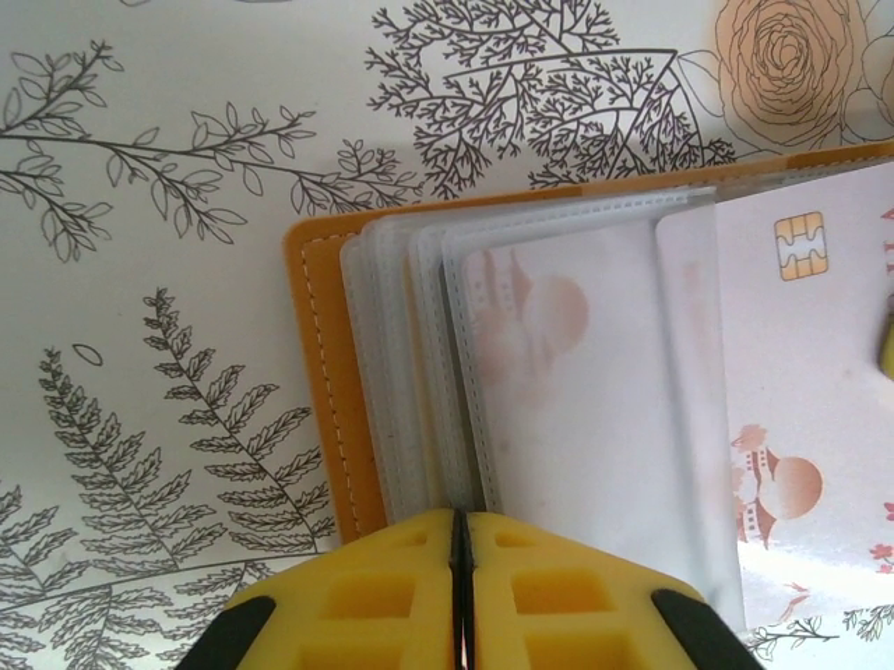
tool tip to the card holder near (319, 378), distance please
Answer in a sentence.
The gap between the jaw tips and the card holder near (319, 378) is about 3.8 cm.
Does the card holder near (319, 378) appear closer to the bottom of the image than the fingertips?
No.
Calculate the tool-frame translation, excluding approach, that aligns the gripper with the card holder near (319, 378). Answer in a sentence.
The alignment correction needed for the card holder near (319, 378) in the tool frame is 2.6 cm left and 2.1 cm up.
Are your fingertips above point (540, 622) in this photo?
Yes.
